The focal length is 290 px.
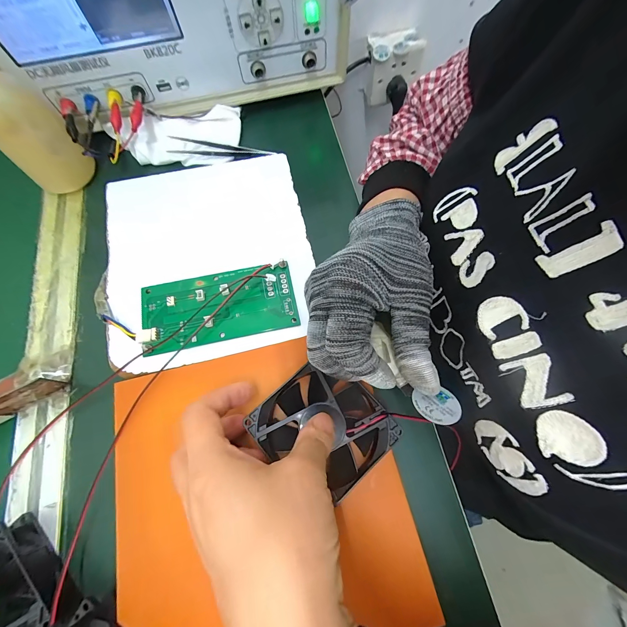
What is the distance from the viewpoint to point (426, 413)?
16.6 centimetres

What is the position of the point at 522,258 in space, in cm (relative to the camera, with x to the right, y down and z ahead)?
(11.4, -3.0, 15.6)

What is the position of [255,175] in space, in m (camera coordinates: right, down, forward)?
(-0.069, -0.164, 0.340)

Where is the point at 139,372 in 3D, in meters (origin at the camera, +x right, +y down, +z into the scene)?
(-0.144, 0.049, 0.239)

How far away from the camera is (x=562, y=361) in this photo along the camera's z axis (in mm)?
144

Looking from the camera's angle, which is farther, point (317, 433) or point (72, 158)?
point (72, 158)

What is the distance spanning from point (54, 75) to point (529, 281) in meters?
0.45

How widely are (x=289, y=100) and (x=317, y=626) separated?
446 millimetres

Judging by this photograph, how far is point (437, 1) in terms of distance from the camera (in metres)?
0.46

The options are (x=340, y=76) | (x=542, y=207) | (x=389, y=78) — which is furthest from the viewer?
(x=389, y=78)

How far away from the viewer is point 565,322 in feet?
0.48

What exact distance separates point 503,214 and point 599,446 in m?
0.12

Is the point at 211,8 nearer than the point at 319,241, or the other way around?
the point at 211,8

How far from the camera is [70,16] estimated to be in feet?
0.83

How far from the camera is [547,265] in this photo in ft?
0.50

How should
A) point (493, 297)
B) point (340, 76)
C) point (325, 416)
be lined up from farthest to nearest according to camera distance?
point (340, 76), point (325, 416), point (493, 297)

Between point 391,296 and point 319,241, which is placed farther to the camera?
point 319,241

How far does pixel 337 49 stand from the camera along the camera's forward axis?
320 mm

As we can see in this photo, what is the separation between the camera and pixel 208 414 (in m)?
0.17

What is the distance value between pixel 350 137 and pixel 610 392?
0.67m

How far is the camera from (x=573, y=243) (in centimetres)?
14.5

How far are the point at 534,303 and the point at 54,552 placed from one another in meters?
0.36

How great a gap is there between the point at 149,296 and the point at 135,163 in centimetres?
17.7
